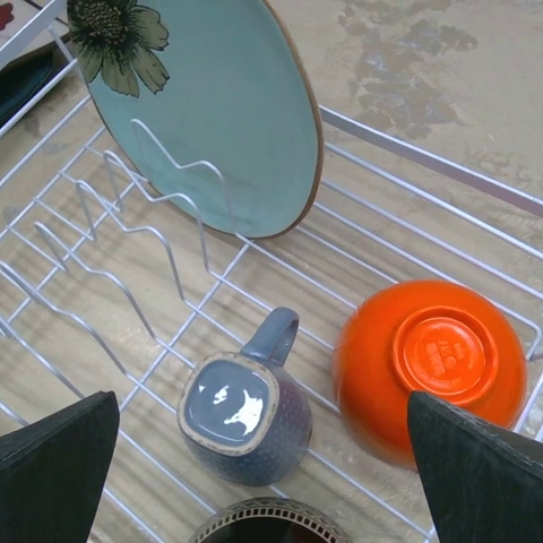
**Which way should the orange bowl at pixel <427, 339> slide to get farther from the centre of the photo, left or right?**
Right.

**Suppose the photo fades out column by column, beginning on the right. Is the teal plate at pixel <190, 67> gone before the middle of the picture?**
No.

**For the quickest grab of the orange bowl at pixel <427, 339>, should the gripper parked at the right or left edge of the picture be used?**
Right.

